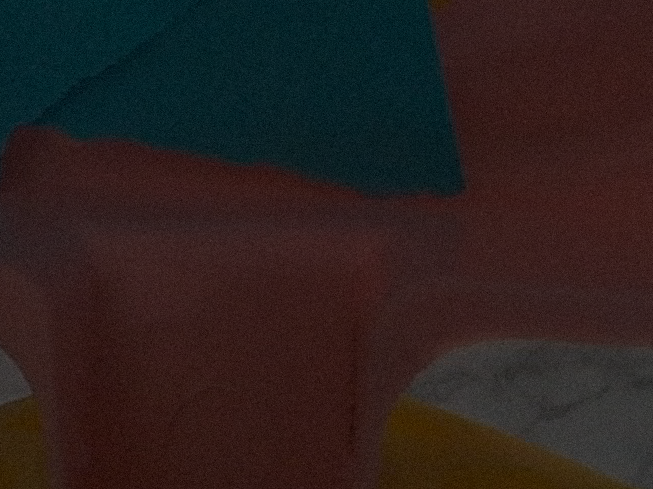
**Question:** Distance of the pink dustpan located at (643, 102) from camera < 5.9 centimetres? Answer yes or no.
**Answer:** no

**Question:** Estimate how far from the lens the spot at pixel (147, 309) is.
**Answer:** The range from the camera to the spot at pixel (147, 309) is 6.1 centimetres.

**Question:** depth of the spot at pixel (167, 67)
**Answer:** The camera sees the spot at pixel (167, 67) at a depth of 8.0 centimetres.

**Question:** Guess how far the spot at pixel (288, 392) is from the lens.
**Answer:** Looking through the camera, the spot at pixel (288, 392) is about 6.2 centimetres away.

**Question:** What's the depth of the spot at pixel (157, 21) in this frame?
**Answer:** The distance between the lens and the spot at pixel (157, 21) is 7.9 centimetres.

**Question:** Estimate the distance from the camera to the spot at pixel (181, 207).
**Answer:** From the viewpoint of this photo, the spot at pixel (181, 207) is 7.4 centimetres away.

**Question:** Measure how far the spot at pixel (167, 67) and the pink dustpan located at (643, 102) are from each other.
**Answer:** The Euclidean distance from the spot at pixel (167, 67) to the pink dustpan located at (643, 102) measures 4.7 centimetres.

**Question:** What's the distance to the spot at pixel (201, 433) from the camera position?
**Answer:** From the viewpoint of this photo, the spot at pixel (201, 433) is 6.2 centimetres away.

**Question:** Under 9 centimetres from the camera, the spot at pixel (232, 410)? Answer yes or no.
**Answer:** yes

